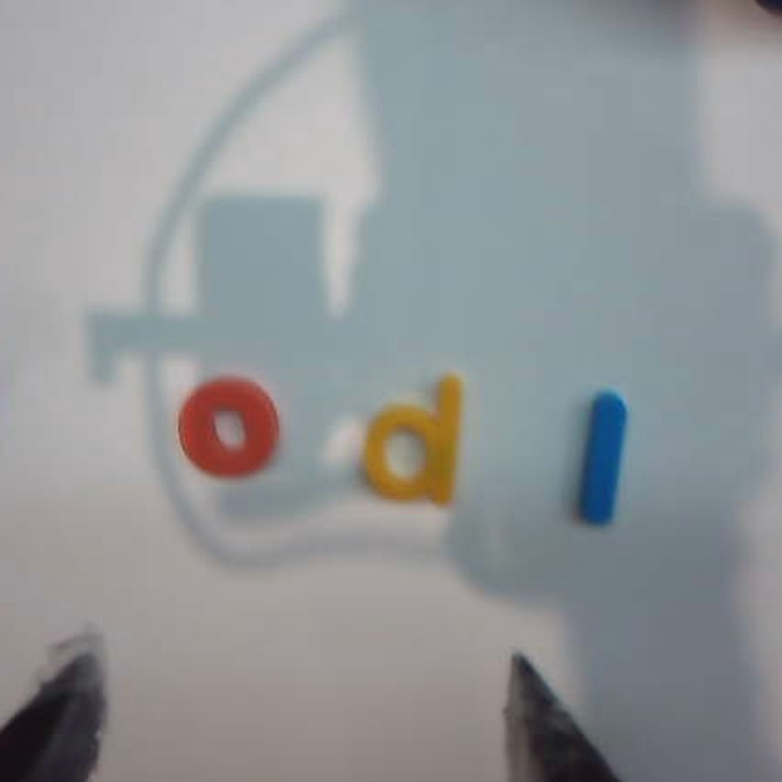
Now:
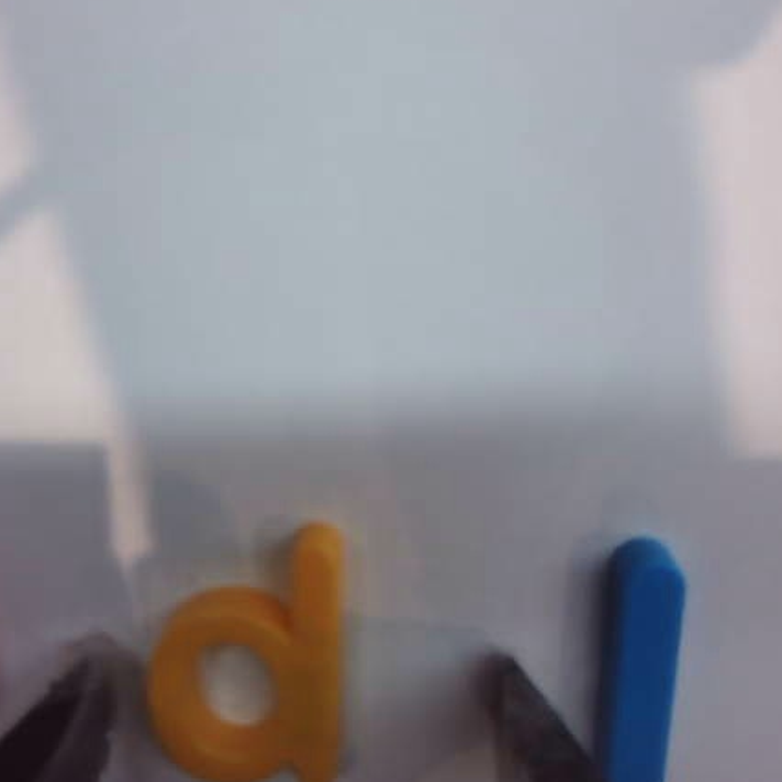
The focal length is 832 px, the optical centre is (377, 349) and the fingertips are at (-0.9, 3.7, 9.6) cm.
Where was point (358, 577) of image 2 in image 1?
[469, 403]
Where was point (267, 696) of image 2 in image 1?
[421, 461]
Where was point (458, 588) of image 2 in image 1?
[517, 411]
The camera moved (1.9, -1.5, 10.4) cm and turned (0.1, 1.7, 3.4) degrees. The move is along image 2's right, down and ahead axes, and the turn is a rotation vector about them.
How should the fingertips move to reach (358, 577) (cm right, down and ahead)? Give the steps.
In image 1: (469, 403)
Lens distortion: small
Corrected for the turn = (469, 403) rotated by (-0.1, -1.7, -3.4) degrees = (447, 399)
Parallax in y = 399 - 577 = -178 px
Pixels from centre = 399 - 349 = 50 px
Depth = (focal length · move down - pixels from centre · move ahead) / parallax = (832 · (-1.5) - 50 · 10.4) / (-178) = (-1248 - 520) / (-178) = -1768 / (-178) = 9.9 cm
Right of the camera = (x - centre x) · depth / focal length = (358 - 377) · 9.9 / 832 = -0.2 cm
Down from the camera = (y - centre y) · depth / focal length = (577 - 349) · 9.9 / 832 = 2.7 cm
Offset = (right, down, depth) - fingertips = (-0.2, 2.7, 9.9) - (-0.9, 3.7, 9.6) = (0.7, -1.0, 0.3) cm
Between the fingers? maybe
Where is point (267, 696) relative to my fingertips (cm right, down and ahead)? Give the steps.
In image 1: (421, 461)
Lens distortion: small
Corrected for the turn = (421, 461) rotated by (-0.1, -1.7, -3.4) degrees = (403, 460)
Parallax in y = 460 - 696 = -236 px
Pixels from centre = 460 - 349 = 111 px
Depth = (focal length · move down - pixels from centre · move ahead) / parallax = (832 · (-1.5) - 111 · 10.4) / (-236) = (-1248 - 1154.4) / (-236) = -2402.4 / (-236) = 10.2 cm
Right of the camera = (x - centre x) · depth / focal length = (267 - 377) · 10.2 / 832 = -1.3 cm
Down from the camera = (y - centre y) · depth / focal length = (696 - 349) · 10.2 / 832 = 4.3 cm
Offset = (right, down, depth) - fingertips = (-1.3, 4.3, 10.2) - (-0.9, 3.7, 9.6) = (-0.4, 0.6, 0.6) cm
Between the fingers? yes
